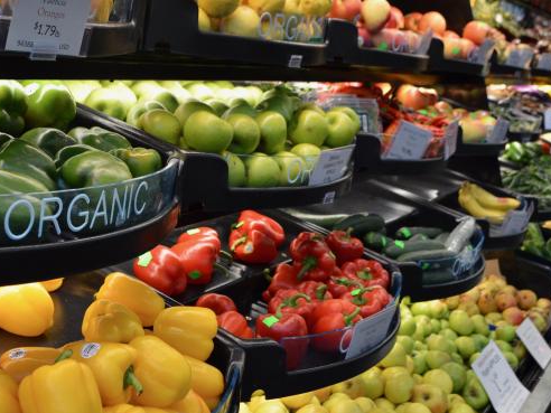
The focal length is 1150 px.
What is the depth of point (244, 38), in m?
1.444
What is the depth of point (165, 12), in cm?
134.4
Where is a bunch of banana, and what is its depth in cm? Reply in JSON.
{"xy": [485, 203], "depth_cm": 276.4}
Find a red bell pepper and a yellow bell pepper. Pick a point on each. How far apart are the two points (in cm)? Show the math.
Red bell pepper: pixel (285, 334), depth ≈ 170.5 cm
Yellow bell pepper: pixel (109, 368), depth ≈ 126.7 cm
Difference in the image plane ≈ 22.0 cm
Depth difference = 170.5 − 126.7 = 43.8 cm
Distance = √(difference in the image plane² + depth difference²) = √(22.0² + 43.8²) = 49.0 cm
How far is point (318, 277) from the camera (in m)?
1.946
